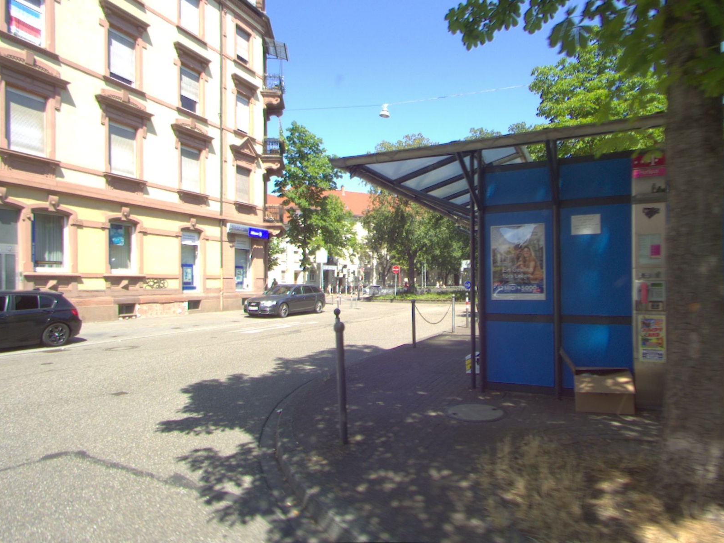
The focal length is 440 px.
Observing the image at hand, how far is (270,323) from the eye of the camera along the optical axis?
16927 mm

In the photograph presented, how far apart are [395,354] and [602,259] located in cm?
470

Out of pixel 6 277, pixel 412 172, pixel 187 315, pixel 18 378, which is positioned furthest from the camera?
pixel 187 315

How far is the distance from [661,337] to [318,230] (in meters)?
25.6

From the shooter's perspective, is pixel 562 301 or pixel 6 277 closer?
pixel 562 301

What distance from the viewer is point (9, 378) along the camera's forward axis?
7.14 metres

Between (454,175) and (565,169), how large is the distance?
1.69 metres

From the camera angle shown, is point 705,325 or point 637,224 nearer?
point 705,325

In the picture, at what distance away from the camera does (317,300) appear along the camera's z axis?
22.0 m

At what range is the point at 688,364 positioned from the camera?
13.2ft

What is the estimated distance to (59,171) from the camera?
16.2 metres

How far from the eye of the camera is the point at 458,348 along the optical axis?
9172mm

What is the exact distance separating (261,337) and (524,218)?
8.71m

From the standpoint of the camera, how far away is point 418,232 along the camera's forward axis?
33.1 m

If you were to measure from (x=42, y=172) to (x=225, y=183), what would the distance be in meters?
8.38

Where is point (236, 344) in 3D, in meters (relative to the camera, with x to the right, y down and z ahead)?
(-3.02, 1.69, 10.80)

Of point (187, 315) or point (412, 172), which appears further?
point (187, 315)

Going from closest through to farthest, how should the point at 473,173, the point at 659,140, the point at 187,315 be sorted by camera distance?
the point at 659,140, the point at 473,173, the point at 187,315

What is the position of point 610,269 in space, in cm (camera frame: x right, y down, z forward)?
(275, -2, 482)

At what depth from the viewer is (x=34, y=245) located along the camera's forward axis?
15.4 meters

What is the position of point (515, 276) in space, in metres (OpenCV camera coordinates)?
(1.84, 0.06, 5.25)

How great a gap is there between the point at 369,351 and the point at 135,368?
14.9ft

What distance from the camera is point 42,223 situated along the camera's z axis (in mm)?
16243
